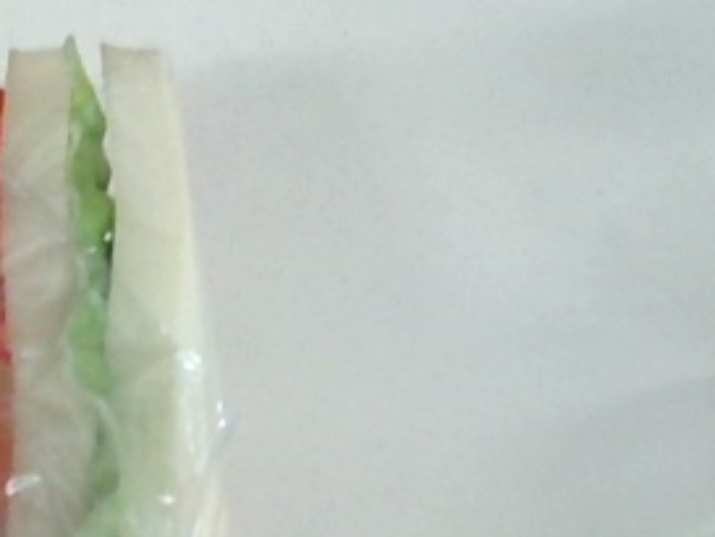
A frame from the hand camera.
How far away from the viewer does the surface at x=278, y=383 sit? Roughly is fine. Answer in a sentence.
Measured from the camera, the surface at x=278, y=383 is 29 cm away.
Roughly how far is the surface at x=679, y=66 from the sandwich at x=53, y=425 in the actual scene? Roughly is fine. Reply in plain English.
Straight-line distance, the surface at x=679, y=66 to the sandwich at x=53, y=425: 24 cm.
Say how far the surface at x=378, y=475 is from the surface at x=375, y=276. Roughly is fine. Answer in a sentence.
The distance of the surface at x=378, y=475 from the surface at x=375, y=276 is about 6 cm.
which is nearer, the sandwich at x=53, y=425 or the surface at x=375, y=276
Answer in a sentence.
Of the sandwich at x=53, y=425 and the surface at x=375, y=276, the shallower in depth is the sandwich at x=53, y=425.
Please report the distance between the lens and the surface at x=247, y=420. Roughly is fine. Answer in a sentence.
The camera is separated from the surface at x=247, y=420 by 29 cm.
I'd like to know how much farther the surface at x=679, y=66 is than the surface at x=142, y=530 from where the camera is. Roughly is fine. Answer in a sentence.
Measured from the camera, the surface at x=679, y=66 sits behind the surface at x=142, y=530 by 20 cm.
